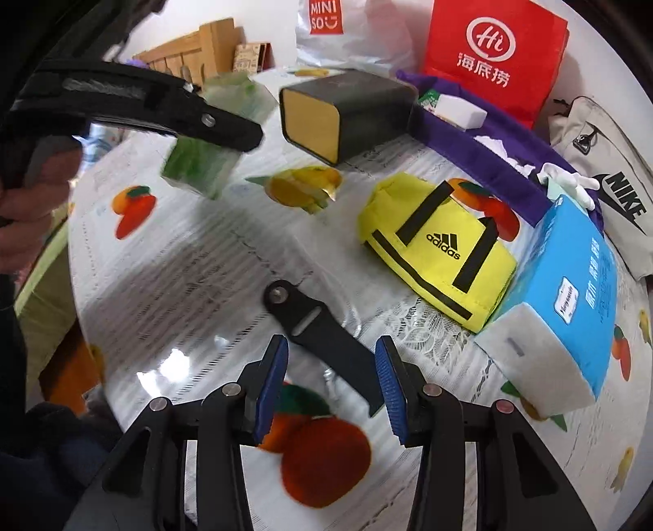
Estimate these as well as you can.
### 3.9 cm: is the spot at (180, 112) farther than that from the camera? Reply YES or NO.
YES

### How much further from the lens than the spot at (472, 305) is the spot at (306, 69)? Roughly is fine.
around 24 cm

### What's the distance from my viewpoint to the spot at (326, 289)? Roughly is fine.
around 15 cm

